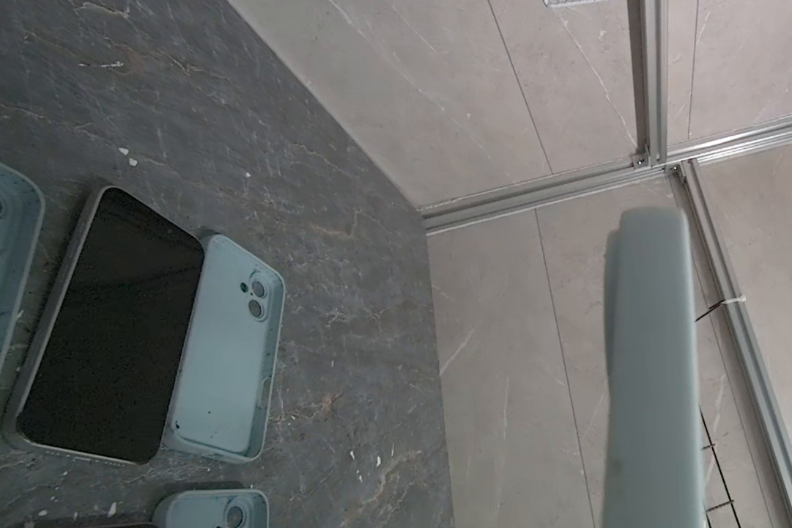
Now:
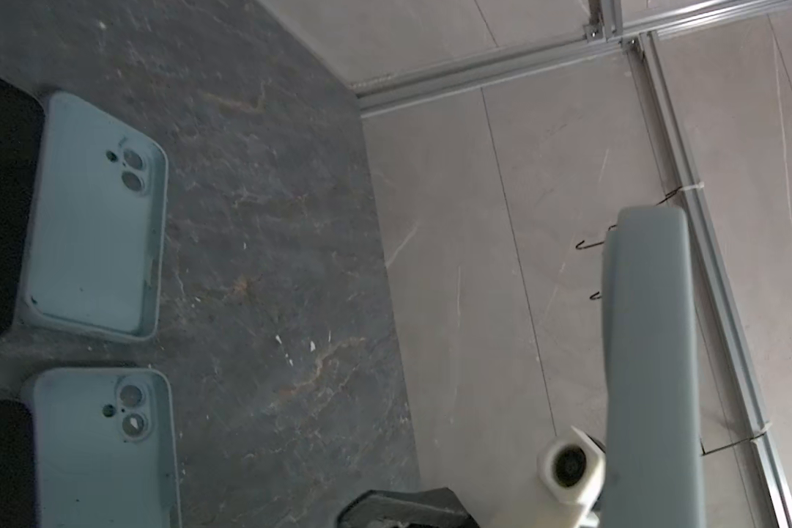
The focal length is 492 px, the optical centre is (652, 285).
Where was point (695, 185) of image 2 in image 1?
[737, 298]
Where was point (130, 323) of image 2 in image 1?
[242, 444]
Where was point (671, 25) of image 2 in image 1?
[710, 153]
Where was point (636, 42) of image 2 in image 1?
[677, 168]
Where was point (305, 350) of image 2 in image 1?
[372, 465]
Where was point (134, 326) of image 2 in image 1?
[244, 447]
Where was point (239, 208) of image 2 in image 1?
[331, 328]
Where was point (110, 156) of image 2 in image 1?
[243, 287]
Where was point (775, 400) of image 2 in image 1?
out of view
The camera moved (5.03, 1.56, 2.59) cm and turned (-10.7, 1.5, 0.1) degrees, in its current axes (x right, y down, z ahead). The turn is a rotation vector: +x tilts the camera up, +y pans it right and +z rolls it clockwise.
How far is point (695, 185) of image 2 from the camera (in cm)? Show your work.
In image 1: (737, 298)
Lens distortion: small
With the camera's turn undone = (737, 298) rotated by (10.7, -1.5, -0.1) degrees = (725, 205)
Parallax in x = 725 - 695 = 30 px
Pixels from centre = 725 - 652 = 73 px
Depth = (focal length · move right - pixels from centre · move ahead) / parallax = (492 · 5.03 - 73 · 2.59) / 30 = (2474.76 - 189.07) / 30 = 2285.69 / 30 = 76.2 cm
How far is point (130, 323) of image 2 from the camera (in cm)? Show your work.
In image 1: (242, 444)
Lens distortion: small, but non-square pixels can throw off triangulation
Depth ≈ 33.4 cm
